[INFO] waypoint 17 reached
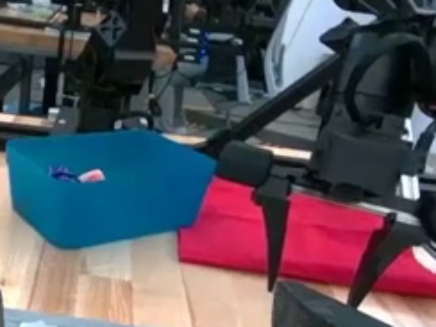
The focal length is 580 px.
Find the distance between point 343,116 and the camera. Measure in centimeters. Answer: 44.7 cm.
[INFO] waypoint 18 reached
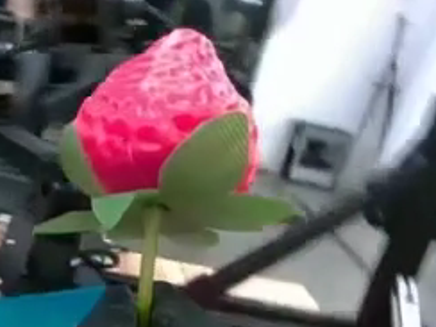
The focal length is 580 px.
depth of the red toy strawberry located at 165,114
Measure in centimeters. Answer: 10.2 cm.
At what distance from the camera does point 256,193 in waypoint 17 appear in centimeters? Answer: 45.5 cm.
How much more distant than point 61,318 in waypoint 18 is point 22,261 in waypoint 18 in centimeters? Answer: 12.6 cm.
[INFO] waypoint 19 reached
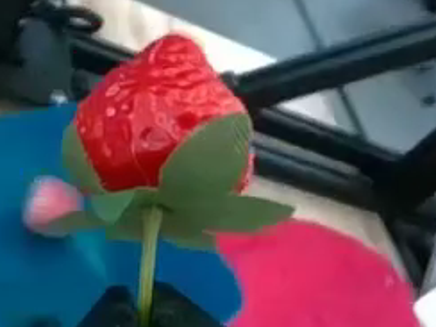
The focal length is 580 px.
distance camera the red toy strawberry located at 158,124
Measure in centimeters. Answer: 10.2 cm.
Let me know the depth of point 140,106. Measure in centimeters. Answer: 10.4 cm.
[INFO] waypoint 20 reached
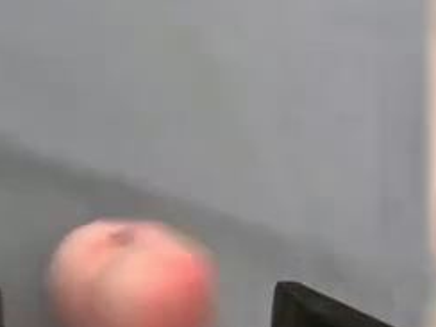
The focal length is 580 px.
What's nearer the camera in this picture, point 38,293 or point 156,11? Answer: Point 38,293.
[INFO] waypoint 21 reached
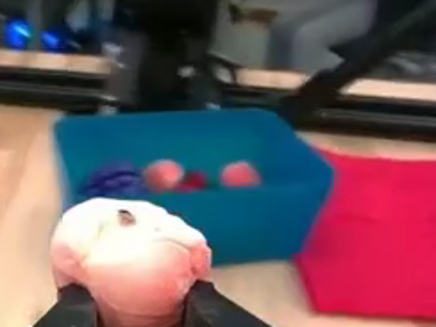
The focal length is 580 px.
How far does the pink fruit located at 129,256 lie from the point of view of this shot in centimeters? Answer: 10.4 cm.
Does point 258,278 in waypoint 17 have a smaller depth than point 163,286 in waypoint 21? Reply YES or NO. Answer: NO.
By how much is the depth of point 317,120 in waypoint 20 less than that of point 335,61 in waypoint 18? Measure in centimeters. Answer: 443.5 cm.
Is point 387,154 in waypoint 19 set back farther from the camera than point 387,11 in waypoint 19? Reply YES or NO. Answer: NO.
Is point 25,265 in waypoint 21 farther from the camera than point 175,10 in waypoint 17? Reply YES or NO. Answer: NO.
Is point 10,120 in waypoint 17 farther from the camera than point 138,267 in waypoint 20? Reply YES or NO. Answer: YES.
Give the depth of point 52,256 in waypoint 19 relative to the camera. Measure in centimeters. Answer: 27.8 cm.
